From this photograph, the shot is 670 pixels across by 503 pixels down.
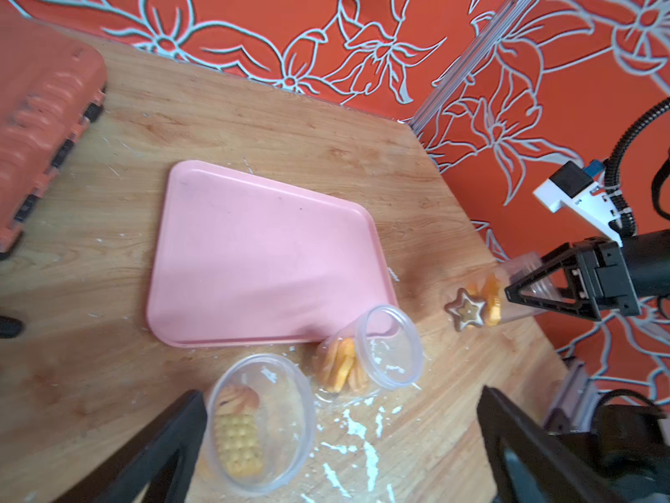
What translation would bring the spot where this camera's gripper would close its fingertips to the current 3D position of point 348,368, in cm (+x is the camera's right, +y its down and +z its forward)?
(1.2, 5.7, 17.6)

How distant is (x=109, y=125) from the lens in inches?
13.13

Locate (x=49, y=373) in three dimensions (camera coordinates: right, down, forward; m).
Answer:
(-0.210, 0.084, 0.212)

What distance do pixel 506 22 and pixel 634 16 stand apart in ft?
0.805

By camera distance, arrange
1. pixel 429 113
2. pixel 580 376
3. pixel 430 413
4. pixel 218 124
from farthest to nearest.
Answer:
1. pixel 429 113
2. pixel 580 376
3. pixel 218 124
4. pixel 430 413

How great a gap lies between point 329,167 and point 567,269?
38.3 centimetres

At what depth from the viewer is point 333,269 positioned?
40.4 cm

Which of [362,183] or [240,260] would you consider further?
[362,183]

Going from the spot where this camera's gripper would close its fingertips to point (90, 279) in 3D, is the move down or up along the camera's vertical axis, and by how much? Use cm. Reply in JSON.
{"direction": "up", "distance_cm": 2.5}

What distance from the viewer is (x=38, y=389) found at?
20.6 cm

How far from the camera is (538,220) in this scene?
0.694m

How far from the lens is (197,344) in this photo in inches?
10.60

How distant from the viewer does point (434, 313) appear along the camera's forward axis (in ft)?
1.559

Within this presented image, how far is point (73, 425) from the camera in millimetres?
206

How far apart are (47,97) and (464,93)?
87.5 centimetres

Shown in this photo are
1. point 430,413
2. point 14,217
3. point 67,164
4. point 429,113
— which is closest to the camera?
point 14,217

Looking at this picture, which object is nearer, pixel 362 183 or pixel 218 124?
pixel 218 124

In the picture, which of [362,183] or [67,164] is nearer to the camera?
[67,164]

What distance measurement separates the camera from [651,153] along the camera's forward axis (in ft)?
1.753

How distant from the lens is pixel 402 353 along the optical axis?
25.0 centimetres

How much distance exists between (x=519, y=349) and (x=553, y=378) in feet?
0.321

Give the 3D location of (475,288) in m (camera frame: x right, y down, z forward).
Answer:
(0.191, 0.047, 0.382)

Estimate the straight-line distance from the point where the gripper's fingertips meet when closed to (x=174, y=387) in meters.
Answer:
0.213

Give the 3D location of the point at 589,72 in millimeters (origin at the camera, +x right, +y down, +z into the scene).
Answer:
(547, -360, 584)

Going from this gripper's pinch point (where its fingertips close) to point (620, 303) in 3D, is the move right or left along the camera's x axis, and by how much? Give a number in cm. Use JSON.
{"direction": "right", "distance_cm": 27.8}

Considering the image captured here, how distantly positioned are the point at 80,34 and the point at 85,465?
0.493 meters

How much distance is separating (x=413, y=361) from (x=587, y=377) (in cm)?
66.8
